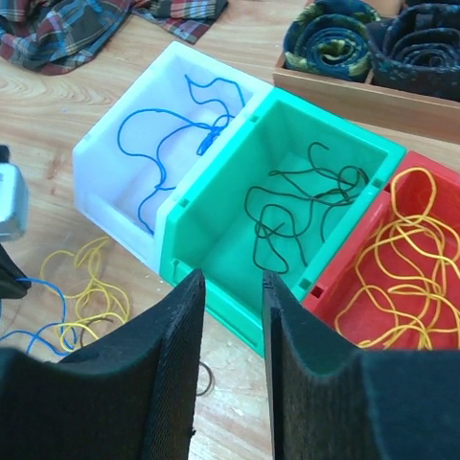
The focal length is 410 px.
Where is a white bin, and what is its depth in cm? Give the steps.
Position in the image: (118, 177)
Edges: (103, 229), (210, 58)
Size in the image = √((210 - 103)² + (229 - 58)²) = 202 px
Physical size ≈ 18.3 cm
Depth = focal length × physical size / size in the image = 410 × 18.3 / 202 = 37.1 cm
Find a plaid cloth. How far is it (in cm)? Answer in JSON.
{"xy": [47, 34], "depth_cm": 50.7}
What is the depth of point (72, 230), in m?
0.426
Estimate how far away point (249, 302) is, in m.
0.353
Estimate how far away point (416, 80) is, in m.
0.334
